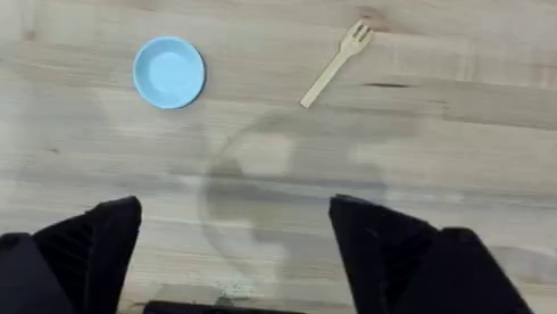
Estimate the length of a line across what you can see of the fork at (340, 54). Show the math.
Actual span ≈ 9.7 cm
Endpoints: (307, 91), (367, 26)
Apparent span = √((367 - 307)² + (91 - 26)²) = 88 px
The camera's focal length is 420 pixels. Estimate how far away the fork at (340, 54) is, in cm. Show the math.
Distance from the camera = focal length · actual span / apparent span = 420 · 9.7 / 88 = 46.3 cm
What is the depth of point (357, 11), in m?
0.46
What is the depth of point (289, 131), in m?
0.48
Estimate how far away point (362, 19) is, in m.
0.46
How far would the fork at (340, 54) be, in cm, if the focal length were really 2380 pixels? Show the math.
Distance from the camera = focal length · actual span / apparent span = 2380 · 9.7 / 88 = 262.3 cm
